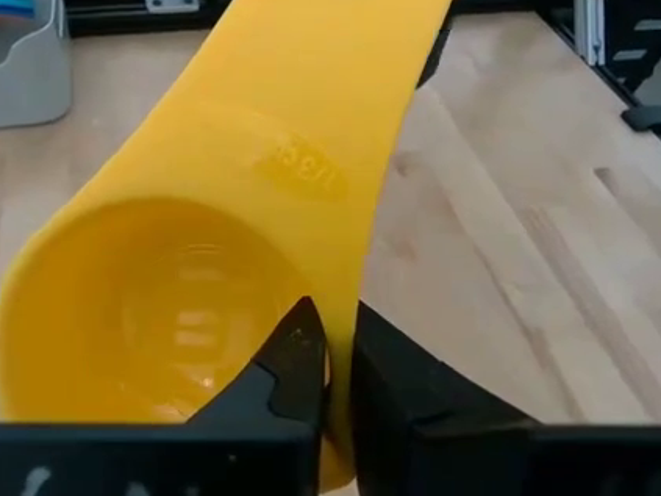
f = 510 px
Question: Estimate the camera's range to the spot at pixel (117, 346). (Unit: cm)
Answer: Depth: 12.0 centimetres.

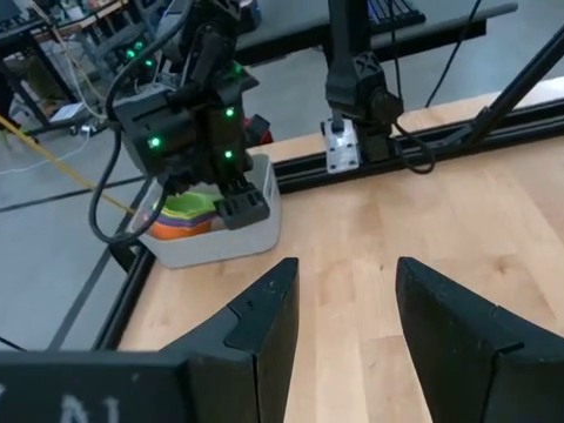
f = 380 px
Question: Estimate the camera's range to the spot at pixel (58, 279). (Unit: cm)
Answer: Depth: 211.3 centimetres.

